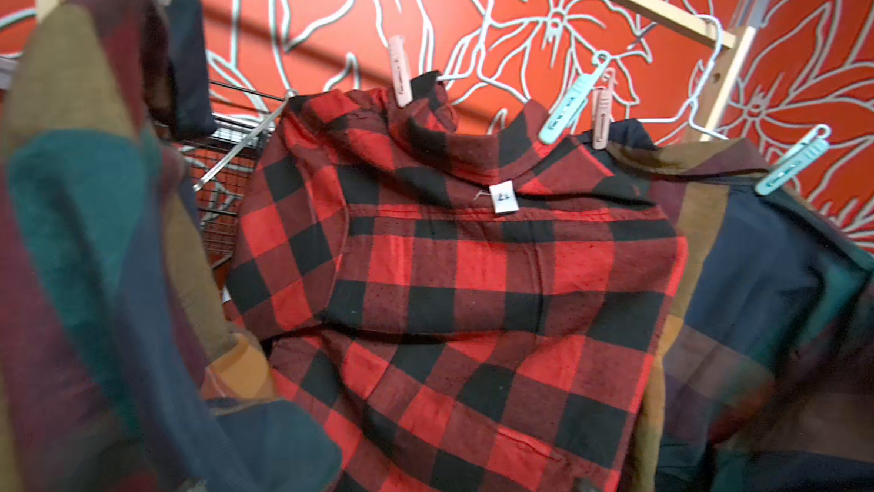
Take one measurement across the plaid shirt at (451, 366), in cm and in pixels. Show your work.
Physical size ≈ 34.1 cm
Endpoints: (233, 300), (632, 422)
Apparent size = sqrt((632 - 233)^2 + (422 - 300)^2) = 417 px
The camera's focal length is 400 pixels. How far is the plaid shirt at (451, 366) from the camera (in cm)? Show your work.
Distance from the camera = focal length * physical size / apparent size = 400 * 34.1 / 417 = 32.7 cm
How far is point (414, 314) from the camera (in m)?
0.33
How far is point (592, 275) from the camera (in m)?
0.29
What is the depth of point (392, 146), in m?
0.34
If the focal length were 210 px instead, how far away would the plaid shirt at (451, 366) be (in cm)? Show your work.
Distance from the camera = focal length * physical size / apparent size = 210 * 34.1 / 417 = 17.2 cm
